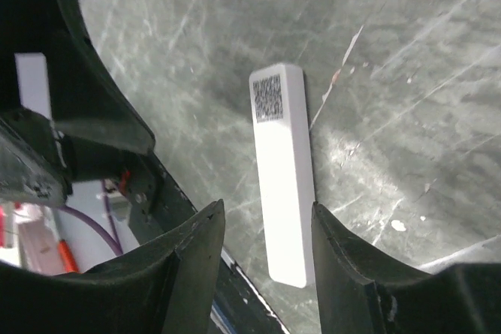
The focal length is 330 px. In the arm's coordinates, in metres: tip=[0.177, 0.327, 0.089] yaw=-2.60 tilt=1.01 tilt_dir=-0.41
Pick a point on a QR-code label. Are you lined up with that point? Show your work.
QR-code label: pixel (267, 91)
Where the gripper would land, going straight down: (355, 188)
Offset right in the picture ≈ -0.053 m
Offset up in the picture ≈ 0.062 m
Picture right, in the arm's axes = (cos(yaw), sin(yaw)) = (cos(-2.60), sin(-2.60)) = (-0.857, -0.516)
Picture up, in the arm's axes = (-sin(yaw), cos(yaw)) = (0.516, -0.857)
Move = offset right * picture right + offset up * picture up = -0.053 * (-0.857, -0.516) + 0.062 * (0.516, -0.857) = (0.077, -0.026) m
Target = tip + move = (0.177, 0.327) + (0.077, -0.026) = (0.254, 0.301) m
Length of the move = sqrt(0.077^2 + (-0.026)^2) = 0.081 m
Lined up (within 0.02 m)? 0.081 >= 0.02, so no
